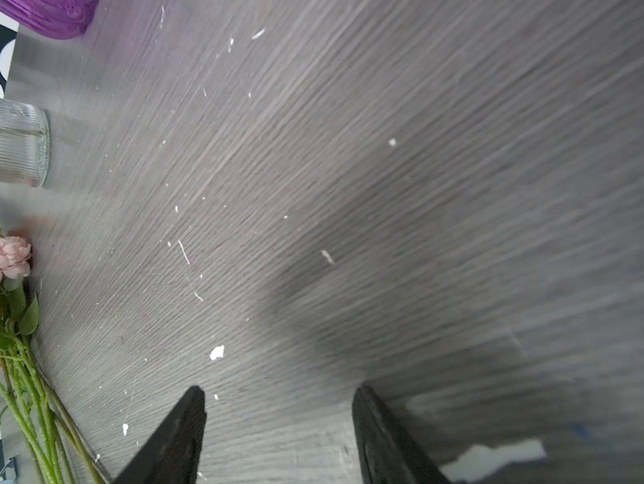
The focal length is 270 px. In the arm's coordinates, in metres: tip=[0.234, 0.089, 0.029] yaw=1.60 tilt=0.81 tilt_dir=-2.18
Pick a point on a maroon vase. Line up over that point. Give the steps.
Maroon vase: at (57, 17)
Spot straight below the gripper: (311, 377)
Error right in the image ≈ -0.213 m
Error up in the image ≈ 0.214 m
Image right, in the arm's axes = (cos(yaw), sin(yaw)) = (cos(1.60), sin(1.60)) = (-0.029, 1.000)
Image up, in the arm's axes = (-sin(yaw), cos(yaw)) = (-1.000, -0.029)
Move = error right · image right + error up · image up = -0.213 · (-0.029, 1.000) + 0.214 · (-1.000, -0.029) = (-0.208, -0.219) m
Target = tip + move = (0.234, 0.089) + (-0.208, -0.219) = (0.026, -0.130) m
Distance to move = √((-0.208)² + (-0.219)²) = 0.302 m
Already lined up (within 0.02 m)? 0.302 ≥ 0.02, so no
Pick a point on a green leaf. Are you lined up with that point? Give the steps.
Green leaf: at (27, 324)
Spot straight below the gripper: (311, 377)
Error right in the image ≈ -0.421 m
Error up in the image ≈ -0.052 m (measured in the arm's xy plane; from this camera angle, the point appears above the landing spot)
Image right, in the arm's axes = (cos(yaw), sin(yaw)) = (cos(1.60), sin(1.60)) = (-0.029, 1.000)
Image up, in the arm's axes = (-sin(yaw), cos(yaw)) = (-1.000, -0.029)
Move = error right · image right + error up · image up = -0.421 · (-0.029, 1.000) + (-0.052) · (-1.000, -0.029) = (0.064, -0.419) m
Target = tip + move = (0.234, 0.089) + (0.064, -0.419) = (0.298, -0.330) m
Distance to move = √(0.064² + (-0.419)²) = 0.424 m
Lined up (within 0.02 m)? 0.424 ≥ 0.02, so no
